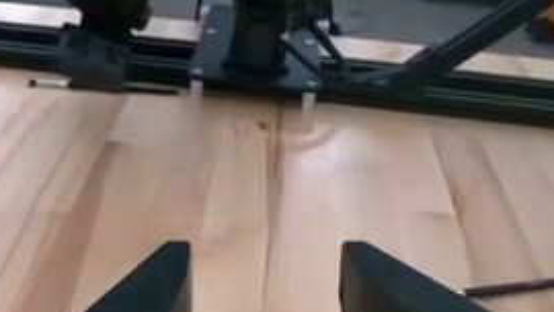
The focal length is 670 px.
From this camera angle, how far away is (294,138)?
58.2 cm

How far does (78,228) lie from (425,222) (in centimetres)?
24.9

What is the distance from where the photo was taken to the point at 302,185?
52.2cm

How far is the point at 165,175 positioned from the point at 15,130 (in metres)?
0.14

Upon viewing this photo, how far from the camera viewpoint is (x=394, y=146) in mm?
592

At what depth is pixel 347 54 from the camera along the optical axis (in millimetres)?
746

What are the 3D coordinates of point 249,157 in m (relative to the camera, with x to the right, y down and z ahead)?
(-0.024, 0.001, 0.549)

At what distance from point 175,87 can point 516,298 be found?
361mm

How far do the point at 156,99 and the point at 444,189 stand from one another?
0.27m

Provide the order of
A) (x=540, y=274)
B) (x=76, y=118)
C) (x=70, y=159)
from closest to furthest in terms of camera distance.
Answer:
(x=540, y=274)
(x=70, y=159)
(x=76, y=118)

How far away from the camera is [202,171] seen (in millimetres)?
522

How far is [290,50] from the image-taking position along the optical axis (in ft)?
2.19

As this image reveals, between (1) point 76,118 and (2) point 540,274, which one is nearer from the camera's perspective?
(2) point 540,274

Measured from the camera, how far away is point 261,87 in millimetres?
630

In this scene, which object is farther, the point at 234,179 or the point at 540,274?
the point at 234,179

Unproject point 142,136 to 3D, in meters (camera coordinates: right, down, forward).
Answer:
(-0.115, -0.016, 0.555)

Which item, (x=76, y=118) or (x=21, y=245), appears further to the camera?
(x=76, y=118)

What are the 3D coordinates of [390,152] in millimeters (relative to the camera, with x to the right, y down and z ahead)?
(95, -3, 580)

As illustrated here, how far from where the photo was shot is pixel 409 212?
50.6cm

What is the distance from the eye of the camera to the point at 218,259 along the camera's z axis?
0.43 m

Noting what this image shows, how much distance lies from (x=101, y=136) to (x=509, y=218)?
328 mm

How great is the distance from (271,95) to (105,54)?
0.20 m

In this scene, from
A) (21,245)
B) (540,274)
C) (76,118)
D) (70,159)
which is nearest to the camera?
(21,245)
